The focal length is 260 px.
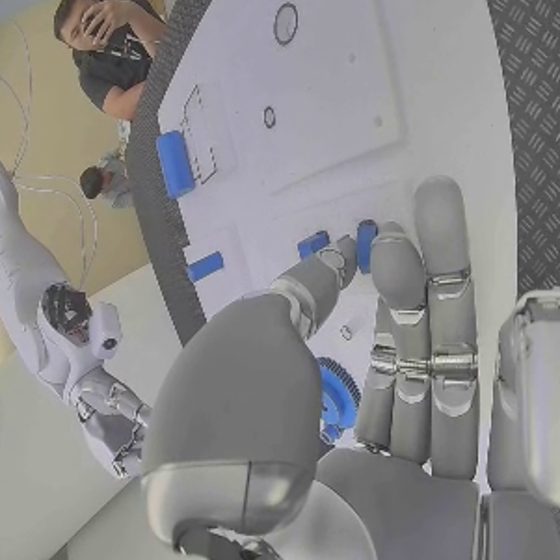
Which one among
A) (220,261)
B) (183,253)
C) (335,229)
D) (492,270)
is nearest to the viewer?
(492,270)

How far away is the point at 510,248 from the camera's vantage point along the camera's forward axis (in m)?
0.081

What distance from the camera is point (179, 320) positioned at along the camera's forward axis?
568 mm

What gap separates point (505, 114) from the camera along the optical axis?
0.227 feet

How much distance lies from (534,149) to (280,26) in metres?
0.155

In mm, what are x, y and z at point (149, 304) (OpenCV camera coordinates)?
(-621, 80, 1154)

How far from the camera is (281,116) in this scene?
15.7 cm

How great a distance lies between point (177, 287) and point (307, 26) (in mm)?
444

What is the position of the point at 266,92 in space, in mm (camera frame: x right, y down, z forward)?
(-13, -102, 161)

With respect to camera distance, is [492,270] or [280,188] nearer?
[492,270]

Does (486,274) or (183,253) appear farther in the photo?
(183,253)

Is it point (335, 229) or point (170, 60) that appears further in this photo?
point (170, 60)

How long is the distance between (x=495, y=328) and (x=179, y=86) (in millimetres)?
349

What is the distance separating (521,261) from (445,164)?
0.052 m

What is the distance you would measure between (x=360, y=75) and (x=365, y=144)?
0.029 meters

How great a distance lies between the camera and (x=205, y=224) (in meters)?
0.295

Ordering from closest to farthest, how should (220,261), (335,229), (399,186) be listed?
1. (399,186)
2. (335,229)
3. (220,261)

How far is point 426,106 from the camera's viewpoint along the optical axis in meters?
0.093

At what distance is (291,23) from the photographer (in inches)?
5.13

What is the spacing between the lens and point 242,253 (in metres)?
0.246

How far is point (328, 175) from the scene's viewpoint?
145 millimetres

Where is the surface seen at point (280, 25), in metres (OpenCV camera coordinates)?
(-0.008, -0.131, 0.137)
